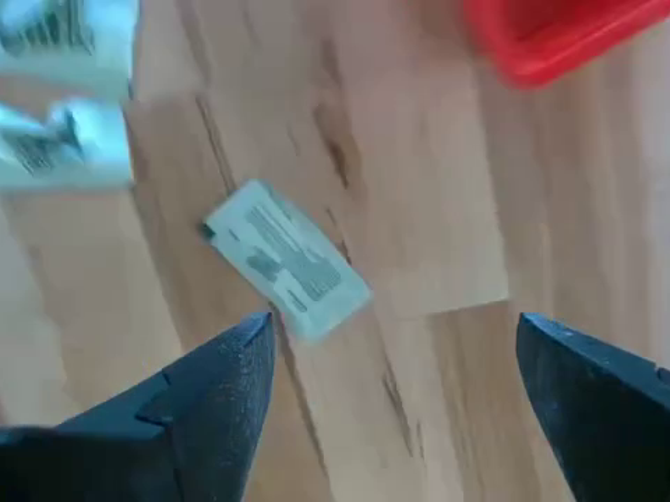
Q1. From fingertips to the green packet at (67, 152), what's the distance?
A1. 144 mm

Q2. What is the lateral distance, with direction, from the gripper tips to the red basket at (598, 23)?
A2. right 43 mm

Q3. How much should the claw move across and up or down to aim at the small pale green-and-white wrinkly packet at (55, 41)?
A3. left 119 mm and up 70 mm

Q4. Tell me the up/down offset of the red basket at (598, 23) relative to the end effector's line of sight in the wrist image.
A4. up 69 mm

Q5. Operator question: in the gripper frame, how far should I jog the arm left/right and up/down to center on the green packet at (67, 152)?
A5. left 119 mm and up 32 mm

